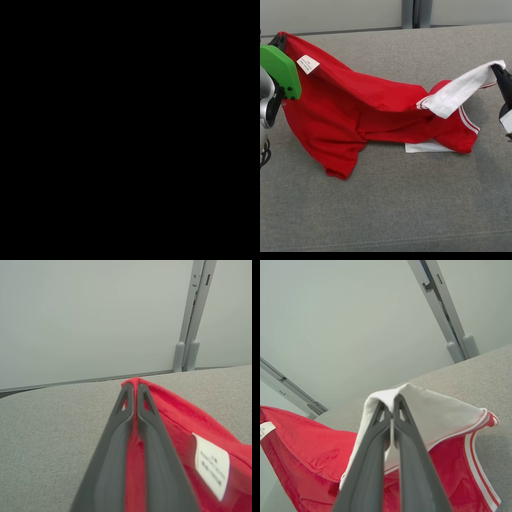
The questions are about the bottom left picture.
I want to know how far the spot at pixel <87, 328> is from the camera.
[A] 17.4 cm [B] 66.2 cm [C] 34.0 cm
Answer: [B] 66.2 cm
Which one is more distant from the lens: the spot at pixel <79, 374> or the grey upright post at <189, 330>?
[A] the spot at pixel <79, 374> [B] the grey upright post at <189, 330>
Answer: [A] the spot at pixel <79, 374>
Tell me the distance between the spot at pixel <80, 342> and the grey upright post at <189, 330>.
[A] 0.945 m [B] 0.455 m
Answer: [B] 0.455 m
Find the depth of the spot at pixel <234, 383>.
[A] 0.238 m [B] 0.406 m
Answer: [B] 0.406 m
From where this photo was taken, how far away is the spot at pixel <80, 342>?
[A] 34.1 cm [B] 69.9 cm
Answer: [B] 69.9 cm
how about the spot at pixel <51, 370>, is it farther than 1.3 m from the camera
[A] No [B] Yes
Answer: [A] No
